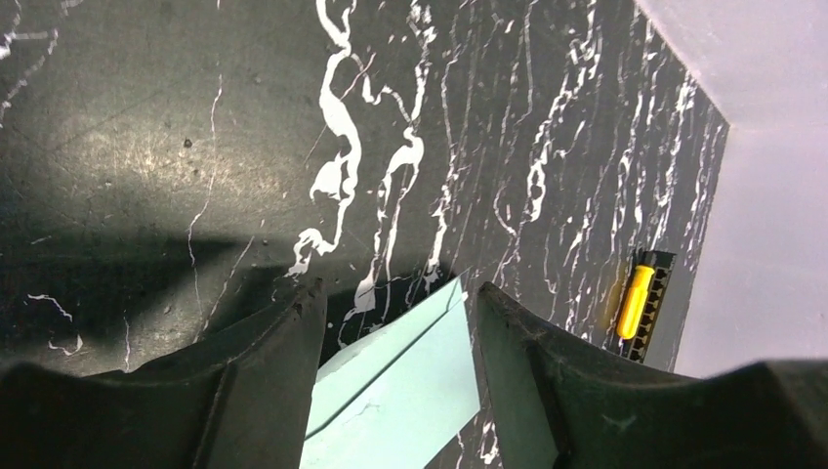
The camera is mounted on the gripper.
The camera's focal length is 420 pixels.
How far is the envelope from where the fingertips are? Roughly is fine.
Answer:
Around 4 inches
